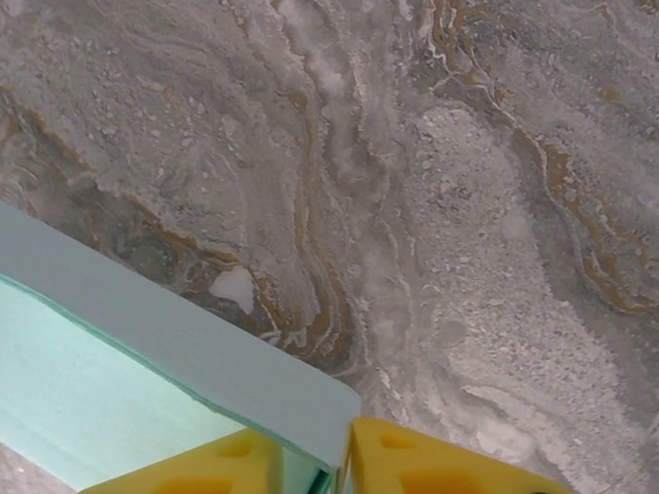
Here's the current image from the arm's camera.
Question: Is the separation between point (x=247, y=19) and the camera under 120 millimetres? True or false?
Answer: False.

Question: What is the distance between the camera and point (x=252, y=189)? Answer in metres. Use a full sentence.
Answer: The camera sees point (x=252, y=189) at a depth of 0.226 metres.

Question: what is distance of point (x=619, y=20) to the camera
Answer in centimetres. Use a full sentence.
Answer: The depth of point (x=619, y=20) is 23.3 centimetres.

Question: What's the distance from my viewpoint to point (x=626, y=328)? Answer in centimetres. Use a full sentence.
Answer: Point (x=626, y=328) appears at a camera distance of 21.7 centimetres.

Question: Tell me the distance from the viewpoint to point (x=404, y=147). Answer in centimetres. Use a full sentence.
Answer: Point (x=404, y=147) appears at a camera distance of 22.8 centimetres.

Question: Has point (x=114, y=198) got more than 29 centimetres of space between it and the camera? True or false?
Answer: False.

